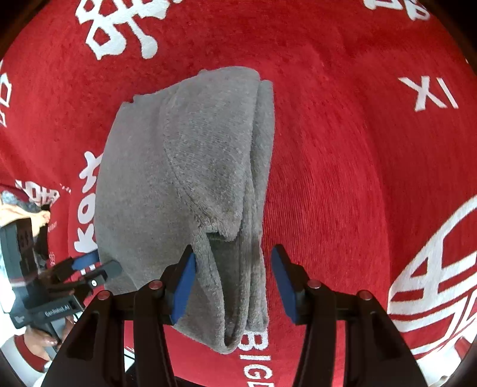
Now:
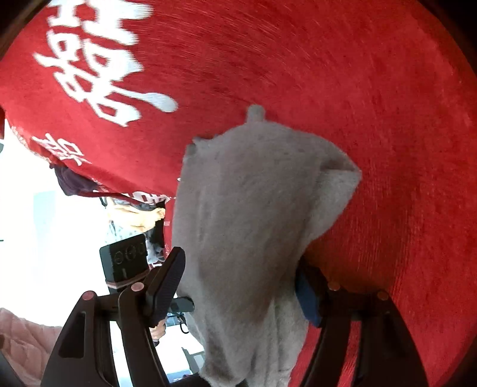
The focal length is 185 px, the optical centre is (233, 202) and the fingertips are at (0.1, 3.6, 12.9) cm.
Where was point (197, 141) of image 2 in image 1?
[137, 97]
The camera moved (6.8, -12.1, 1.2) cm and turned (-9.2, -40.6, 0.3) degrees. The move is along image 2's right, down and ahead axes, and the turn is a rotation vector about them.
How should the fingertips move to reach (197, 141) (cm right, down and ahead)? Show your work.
Match in image 1: (137, 97)
Lens distortion: too large to triangulate
Depth ≈ 22.6 cm
Right of the camera ≈ -4.7 cm
Down from the camera ≈ -7.9 cm
Offset = (right, down, depth) - fingertips = (-4.7, -7.9, 22.6) - (0.1, 3.6, 12.9) = (-4.8, -11.5, 9.7) cm
Between the fingers? no
